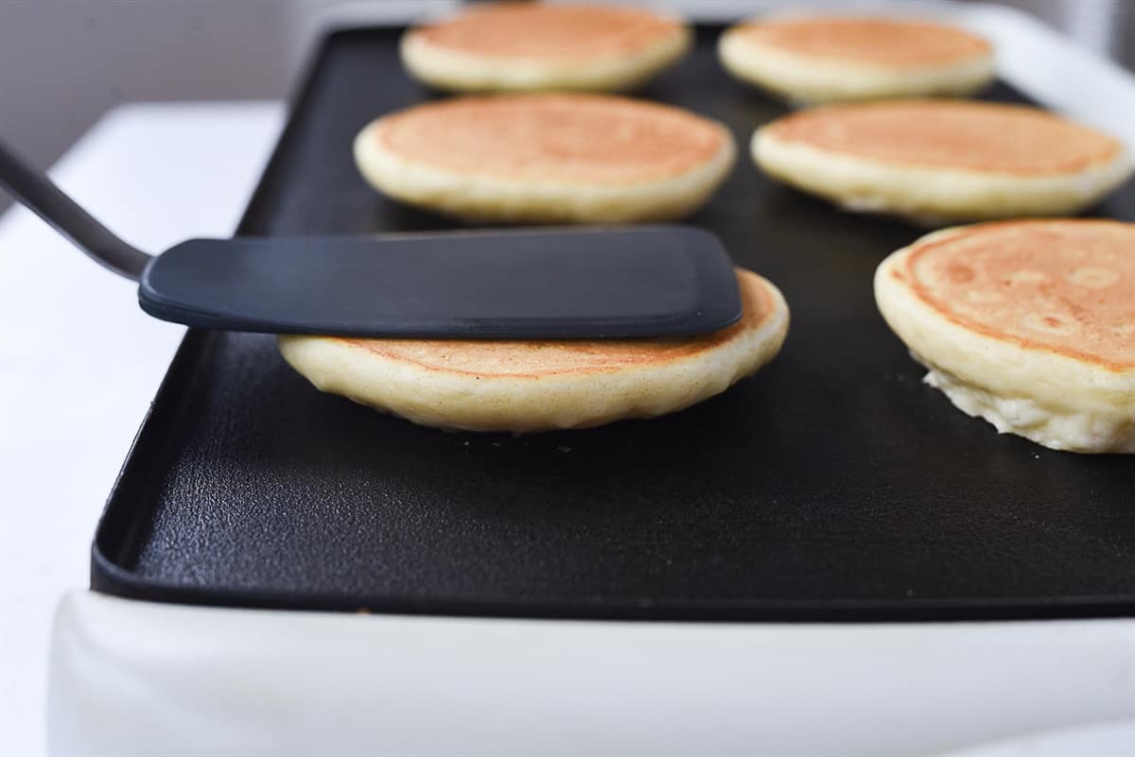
**Question:** Ranking pixel (x=601, y=172) and the spatula blade located at (x=452, y=284) by distance from the camera, which comes out farther?
**Answer:** Pixel (x=601, y=172).

**Question:** What distance separates the pancake located at (x=545, y=371) from the camera (cm)?
**Answer:** 36.8 centimeters.

**Question:** Distance of the spatula blade located at (x=452, y=284) relative to the pancake located at (x=545, y=371) (cm)?
**Answer:** 3.7 centimeters.

**Question:** As seen in the photo, which lies farther from the camera: pixel (x=273, y=525) or pixel (x=649, y=242)?
**Answer:** Pixel (x=649, y=242).

**Question:** pixel (x=1035, y=402) further than 18 centimeters from cam
Answer yes or no.
**Answer:** Yes.

**Question:** distance from pixel (x=649, y=242) to pixel (x=273, y=525) (cm)?
**Answer:** 11.2 centimeters.

